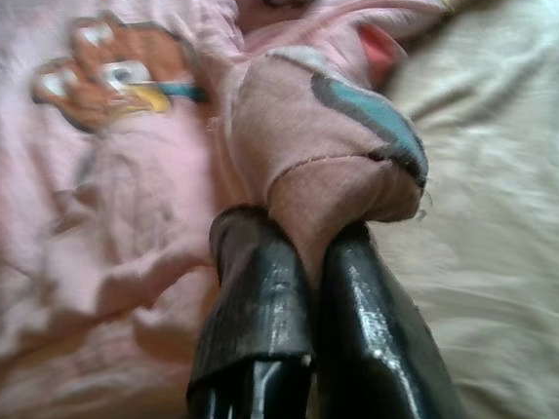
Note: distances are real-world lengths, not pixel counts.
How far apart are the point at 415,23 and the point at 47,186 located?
0.44 meters

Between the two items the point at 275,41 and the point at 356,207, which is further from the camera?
the point at 275,41

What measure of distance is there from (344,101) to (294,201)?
0.092 feet

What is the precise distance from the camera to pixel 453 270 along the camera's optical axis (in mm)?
328

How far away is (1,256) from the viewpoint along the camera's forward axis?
326 mm

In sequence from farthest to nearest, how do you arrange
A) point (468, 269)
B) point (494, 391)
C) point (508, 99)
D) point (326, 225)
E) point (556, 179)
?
point (508, 99)
point (556, 179)
point (468, 269)
point (494, 391)
point (326, 225)

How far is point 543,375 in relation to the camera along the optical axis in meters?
0.28

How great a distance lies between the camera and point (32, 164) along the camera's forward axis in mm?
376

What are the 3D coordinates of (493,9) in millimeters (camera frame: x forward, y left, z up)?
(549, -304, 285)

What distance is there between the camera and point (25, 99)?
0.45 meters

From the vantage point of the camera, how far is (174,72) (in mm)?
460

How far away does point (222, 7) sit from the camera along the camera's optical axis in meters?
0.47

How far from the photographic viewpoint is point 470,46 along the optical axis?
506 millimetres

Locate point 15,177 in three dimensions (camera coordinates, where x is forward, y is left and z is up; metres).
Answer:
(0.364, 0.247, 0.030)

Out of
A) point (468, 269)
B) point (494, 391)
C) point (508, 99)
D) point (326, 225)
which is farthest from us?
point (508, 99)

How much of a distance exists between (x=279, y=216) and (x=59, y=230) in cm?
28.5

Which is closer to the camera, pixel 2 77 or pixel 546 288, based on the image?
pixel 546 288

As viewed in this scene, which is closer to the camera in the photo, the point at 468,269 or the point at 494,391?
the point at 494,391

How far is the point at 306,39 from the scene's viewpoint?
414 millimetres

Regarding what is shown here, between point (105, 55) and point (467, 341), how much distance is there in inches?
19.75

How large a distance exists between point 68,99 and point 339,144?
1.526 feet

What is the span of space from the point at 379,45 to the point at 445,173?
156mm

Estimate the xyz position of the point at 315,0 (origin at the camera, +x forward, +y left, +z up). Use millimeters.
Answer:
(482, -44, 260)
